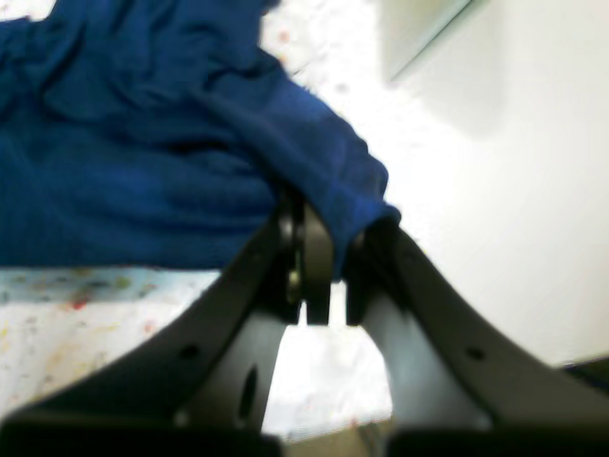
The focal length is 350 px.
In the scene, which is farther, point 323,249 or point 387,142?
point 387,142

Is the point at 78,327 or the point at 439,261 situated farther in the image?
the point at 439,261

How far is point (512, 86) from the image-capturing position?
0.446m

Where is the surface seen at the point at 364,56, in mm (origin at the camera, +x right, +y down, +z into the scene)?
(71, -202, 405)

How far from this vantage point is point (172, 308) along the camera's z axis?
369 mm

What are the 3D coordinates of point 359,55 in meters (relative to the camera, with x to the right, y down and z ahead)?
(0.065, -0.203, 0.404)

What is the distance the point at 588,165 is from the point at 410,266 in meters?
0.562

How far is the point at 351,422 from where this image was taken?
1.311ft

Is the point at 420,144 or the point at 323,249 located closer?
the point at 323,249

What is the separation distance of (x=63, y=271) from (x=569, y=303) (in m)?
0.625

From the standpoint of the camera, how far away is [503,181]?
0.444m

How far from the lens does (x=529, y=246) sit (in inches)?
17.86

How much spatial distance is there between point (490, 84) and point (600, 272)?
0.322m

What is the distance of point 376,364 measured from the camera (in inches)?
16.07

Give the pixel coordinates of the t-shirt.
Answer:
(82,158)

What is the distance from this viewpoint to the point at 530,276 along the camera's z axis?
1.491 feet

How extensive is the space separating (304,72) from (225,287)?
368mm

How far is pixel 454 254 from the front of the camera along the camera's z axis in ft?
1.412
